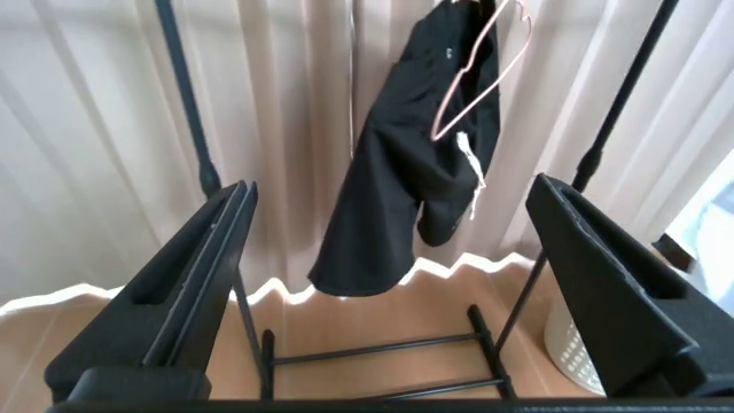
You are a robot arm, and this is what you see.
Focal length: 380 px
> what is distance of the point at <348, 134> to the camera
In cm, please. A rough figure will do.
106
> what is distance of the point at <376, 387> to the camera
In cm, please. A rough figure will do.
121
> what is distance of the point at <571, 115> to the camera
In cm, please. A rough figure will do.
118
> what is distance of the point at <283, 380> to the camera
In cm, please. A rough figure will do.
122
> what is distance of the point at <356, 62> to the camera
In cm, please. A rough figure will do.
94
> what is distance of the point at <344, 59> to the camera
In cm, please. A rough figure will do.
92
